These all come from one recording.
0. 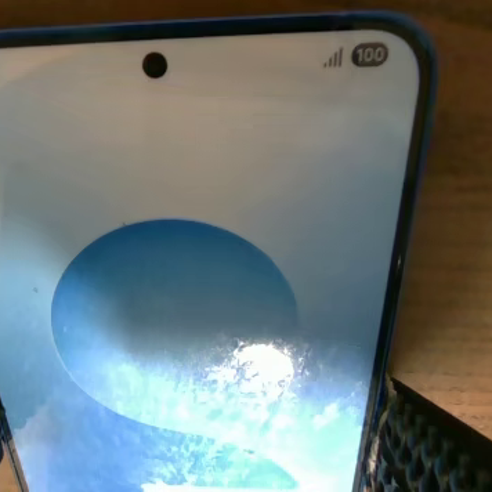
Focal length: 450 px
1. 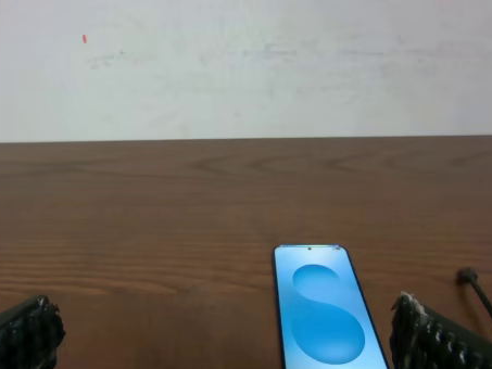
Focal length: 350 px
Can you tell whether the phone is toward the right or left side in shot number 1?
right
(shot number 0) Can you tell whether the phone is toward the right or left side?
left
